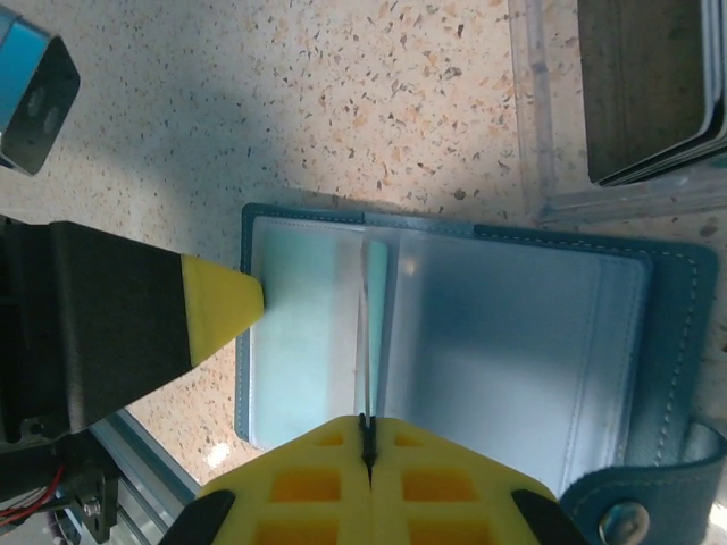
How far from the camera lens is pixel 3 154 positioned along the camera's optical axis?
14.2cm

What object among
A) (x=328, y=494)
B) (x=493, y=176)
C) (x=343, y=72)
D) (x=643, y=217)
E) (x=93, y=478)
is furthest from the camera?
(x=93, y=478)

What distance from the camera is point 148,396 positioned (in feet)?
0.923

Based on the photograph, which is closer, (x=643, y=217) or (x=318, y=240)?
(x=643, y=217)

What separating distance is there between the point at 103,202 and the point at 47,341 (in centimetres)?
20.0

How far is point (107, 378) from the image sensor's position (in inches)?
4.97

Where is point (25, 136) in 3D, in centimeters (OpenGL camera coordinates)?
(-11.6, 4.8, -15.0)

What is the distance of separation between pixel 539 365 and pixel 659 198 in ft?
0.171

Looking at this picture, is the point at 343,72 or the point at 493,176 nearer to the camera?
the point at 493,176

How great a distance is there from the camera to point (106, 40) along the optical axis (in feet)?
0.887

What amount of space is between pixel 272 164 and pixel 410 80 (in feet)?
0.236

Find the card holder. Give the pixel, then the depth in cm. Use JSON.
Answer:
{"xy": [511, 353], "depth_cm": 12.9}

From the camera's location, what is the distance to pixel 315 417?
0.601 ft

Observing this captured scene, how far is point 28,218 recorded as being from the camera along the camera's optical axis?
394 mm

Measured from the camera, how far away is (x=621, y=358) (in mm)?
110

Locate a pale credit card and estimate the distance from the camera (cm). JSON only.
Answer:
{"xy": [372, 285], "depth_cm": 15.7}

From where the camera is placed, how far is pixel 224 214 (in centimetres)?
21.2

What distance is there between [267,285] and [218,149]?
0.071 meters

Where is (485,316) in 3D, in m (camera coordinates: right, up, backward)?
(0.036, -0.012, -0.133)

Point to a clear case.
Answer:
[534,126]
